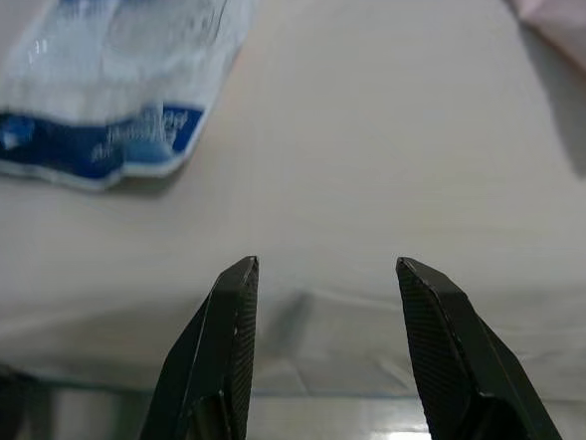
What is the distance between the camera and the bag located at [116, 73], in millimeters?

258 millimeters, roughly.

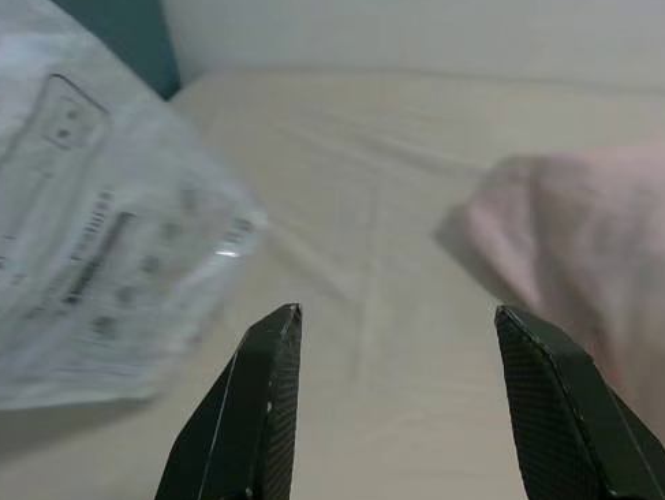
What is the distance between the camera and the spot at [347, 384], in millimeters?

475 millimeters, roughly.

